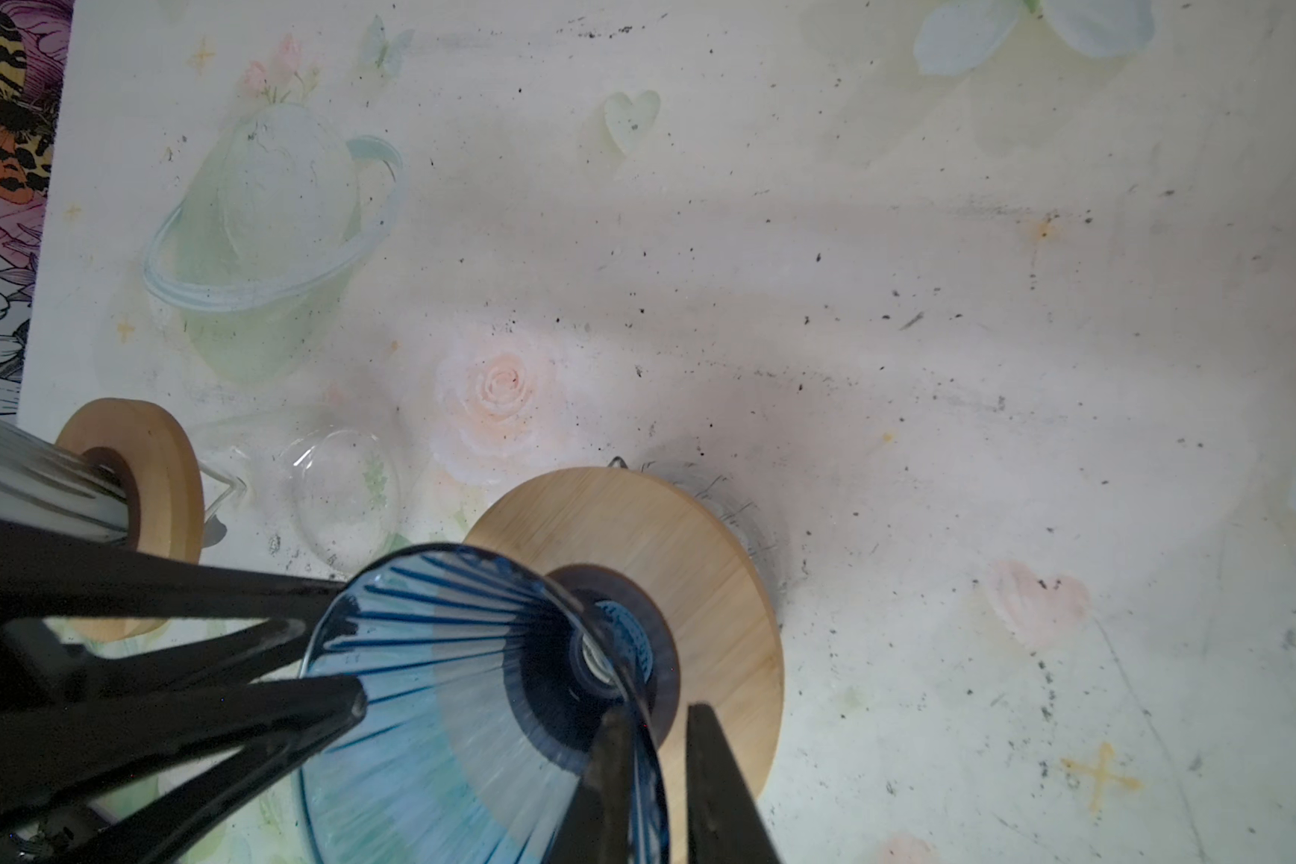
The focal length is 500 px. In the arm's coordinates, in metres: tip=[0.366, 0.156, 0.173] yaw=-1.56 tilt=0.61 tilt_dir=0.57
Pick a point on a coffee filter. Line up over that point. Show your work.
Coffee filter: at (482, 671)
Going straight down, the gripper lands at: (718, 640)
Error right in the image ≈ -0.069 m
Error up in the image ≈ -0.011 m
Image right, in the arm's axes = (cos(yaw), sin(yaw)) = (cos(-1.56), sin(-1.56)) = (0.011, -1.000)
Image up, in the arm's axes = (-sin(yaw), cos(yaw)) = (1.000, 0.011)
Move = error right * image right + error up * image up = -0.069 * (0.011, -1.000) + (-0.011) * (1.000, 0.011) = (-0.012, 0.069) m
Target = tip + move = (0.366, 0.156) + (-0.012, 0.069) = (0.354, 0.225) m
Length of the move = sqrt((-0.012)^2 + 0.069^2) = 0.070 m
Lined up before moving (within 0.02 m)? 0.070 >= 0.02, so no
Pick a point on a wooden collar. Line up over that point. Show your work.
Wooden collar: at (140, 500)
Going straight down, the gripper lands at: (718, 640)
Error right in the image ≈ -0.245 m
Error up in the image ≈ 0.035 m
Image right, in the arm's axes = (cos(yaw), sin(yaw)) = (cos(-1.56), sin(-1.56)) = (0.011, -1.000)
Image up, in the arm's axes = (-sin(yaw), cos(yaw)) = (1.000, 0.011)
Move = error right * image right + error up * image up = -0.245 * (0.011, -1.000) + 0.035 * (1.000, 0.011) = (0.032, 0.245) m
Target = tip + move = (0.366, 0.156) + (0.032, 0.245) = (0.398, 0.401) m
Length of the move = sqrt(0.032^2 + 0.245^2) = 0.247 m
Lined up before moving (within 0.02 m)? 0.247 >= 0.02, so no
